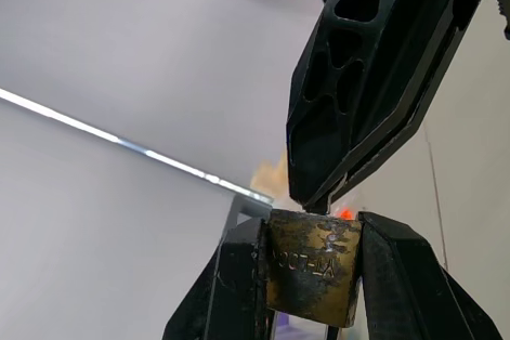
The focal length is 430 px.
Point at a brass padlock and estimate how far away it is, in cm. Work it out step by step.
Position in the image: (314, 282)
Endpoints: (308, 320), (315, 214)
Size in the image = √((315 - 308)² + (320 - 214)²) = 106 px
Actual size ≈ 2.6 cm
Depth = focal length · actual size / size in the image = 430 · 2.6 / 106 = 10.5 cm
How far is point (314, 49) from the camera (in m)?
0.096
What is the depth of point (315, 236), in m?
0.098
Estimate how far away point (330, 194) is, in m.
0.107
